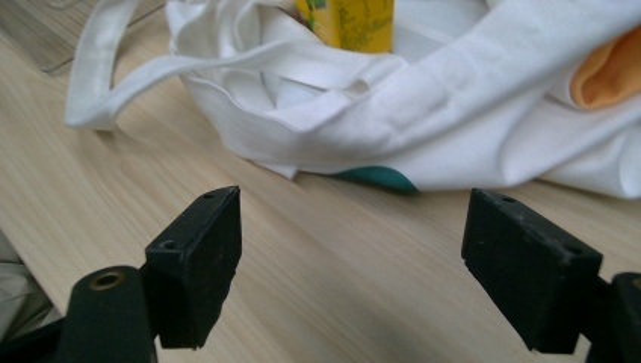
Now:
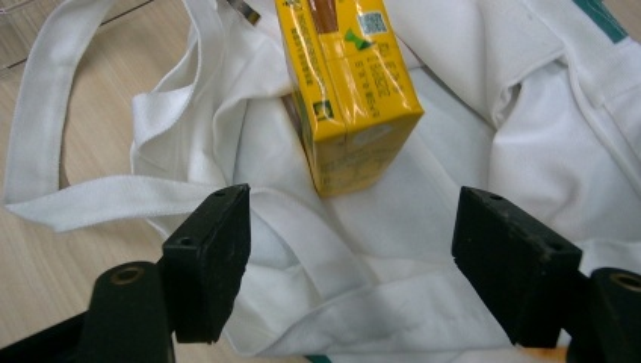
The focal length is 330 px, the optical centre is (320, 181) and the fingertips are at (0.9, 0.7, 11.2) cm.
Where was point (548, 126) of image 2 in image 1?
out of view
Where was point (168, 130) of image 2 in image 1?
[199, 20]
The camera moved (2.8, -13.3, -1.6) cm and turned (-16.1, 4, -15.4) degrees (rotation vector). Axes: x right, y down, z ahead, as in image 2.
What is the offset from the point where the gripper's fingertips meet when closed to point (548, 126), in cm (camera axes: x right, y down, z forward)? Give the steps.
Match in image 1: out of view, so can't triangulate
Estimated depth ≈ 19.1 cm
Right of the camera = (x - centre x) * depth / focal length = (548 - 320) * 19.1 / 330 = 13.2 cm
Down from the camera = (y - centre y) * depth / focal length = (126 - 181) * 19.1 / 330 = -3.2 cm
Offset = (right, down, depth) - fingertips = (13.2, -3.2, 19.1) - (0.9, 0.7, 11.2) = (12.3, -3.9, 7.9) cm
Between the fingers? no
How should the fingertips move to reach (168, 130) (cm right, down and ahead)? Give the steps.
Match in image 1: (199, 20)
Lens distortion: small
With the camera's turn undone = (199, 20) rotated by (16.1, -4, 15.4) degrees = (215, -164)
Shift in y = -164 - 130 = -294 px
Pixels from centre = -164 - 181 = -345 px
Depth = (focal length * move down - pixels from centre * move ahead) / shift = (330 * (-13.3) - (-345) * (-1.6)) / (-294) = (-4389 - 552) / (-294) = -4941 / (-294) = 16.8 cm
Right of the camera = (x - centre x) * depth / focal length = (168 - 320) * 16.8 / 330 = -7.7 cm
Down from the camera = (y - centre y) * depth / focal length = (130 - 181) * 16.8 / 330 = -2.6 cm
Offset = (right, down, depth) - fingertips = (-7.7, -2.6, 16.8) - (0.9, 0.7, 11.2) = (-8.6, -3.3, 5.6) cm
Between the fingers? no
